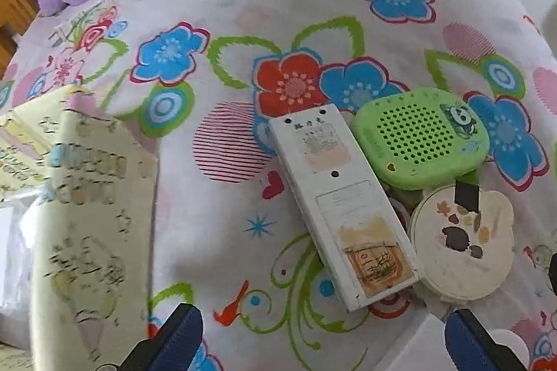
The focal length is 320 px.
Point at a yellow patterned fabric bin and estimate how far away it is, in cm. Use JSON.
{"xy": [77, 195], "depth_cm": 11.0}
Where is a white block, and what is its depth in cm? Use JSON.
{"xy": [414, 366], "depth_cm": 14.7}
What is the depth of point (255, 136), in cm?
20.3
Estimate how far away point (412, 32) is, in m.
0.23
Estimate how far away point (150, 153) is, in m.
0.19
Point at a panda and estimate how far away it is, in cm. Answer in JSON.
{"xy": [463, 120], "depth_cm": 19.8}
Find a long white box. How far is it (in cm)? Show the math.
Position in the image: (344, 205)
Edges: (304, 220), (380, 184)
Size in pixels = √((380 - 304)² + (220 - 184)²) = 84 px
Real size ≈ 4.6 cm
Depth = focal length × real size / size in pixels = 320 × 4.6 / 84 = 17.5 cm
